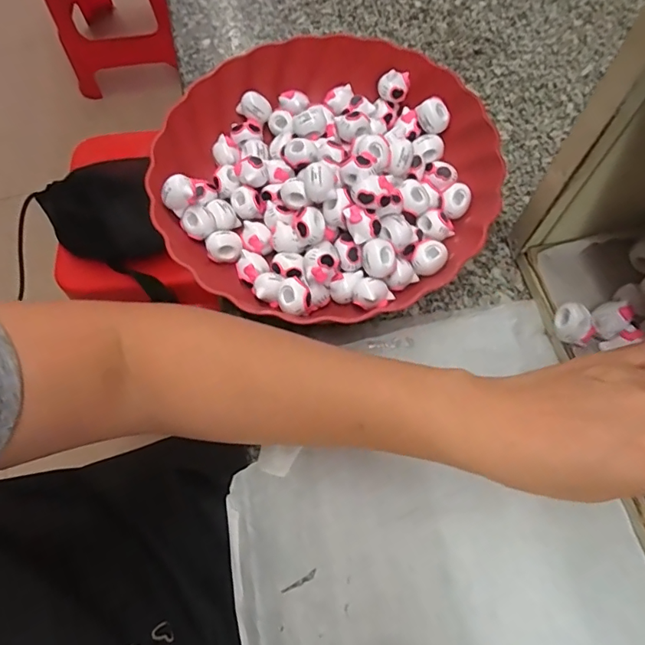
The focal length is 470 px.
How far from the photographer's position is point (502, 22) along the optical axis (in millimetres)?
452

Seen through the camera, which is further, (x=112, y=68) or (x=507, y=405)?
(x=112, y=68)

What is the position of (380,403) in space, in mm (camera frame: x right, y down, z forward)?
(28, 39, 226)

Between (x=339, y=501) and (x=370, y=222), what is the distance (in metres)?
0.18

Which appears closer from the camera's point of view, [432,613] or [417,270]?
[432,613]

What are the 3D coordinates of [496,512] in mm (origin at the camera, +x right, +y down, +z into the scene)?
(102, 111, 277)

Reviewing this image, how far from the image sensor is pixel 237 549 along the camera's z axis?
0.29 m

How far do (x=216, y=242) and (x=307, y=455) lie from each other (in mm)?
160

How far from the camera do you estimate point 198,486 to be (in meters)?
0.38

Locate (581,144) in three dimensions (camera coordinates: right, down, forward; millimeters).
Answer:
(133, -92, 243)

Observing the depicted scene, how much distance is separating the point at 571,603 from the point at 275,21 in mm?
533

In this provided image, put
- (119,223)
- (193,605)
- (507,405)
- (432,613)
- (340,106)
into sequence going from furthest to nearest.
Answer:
(119,223) > (340,106) > (193,605) > (432,613) > (507,405)

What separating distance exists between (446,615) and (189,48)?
50.8 centimetres

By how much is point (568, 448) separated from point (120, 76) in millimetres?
1751

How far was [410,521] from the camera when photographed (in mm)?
280

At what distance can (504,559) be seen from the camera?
0.27m

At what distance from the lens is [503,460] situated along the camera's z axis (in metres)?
0.21

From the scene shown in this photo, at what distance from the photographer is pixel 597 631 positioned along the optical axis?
0.26m

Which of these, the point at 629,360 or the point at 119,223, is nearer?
the point at 629,360

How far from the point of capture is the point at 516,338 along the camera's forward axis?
316 mm

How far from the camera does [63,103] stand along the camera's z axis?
5.637 ft

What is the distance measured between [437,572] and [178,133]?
35.3cm

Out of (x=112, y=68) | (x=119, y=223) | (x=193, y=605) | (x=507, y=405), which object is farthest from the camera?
(x=112, y=68)
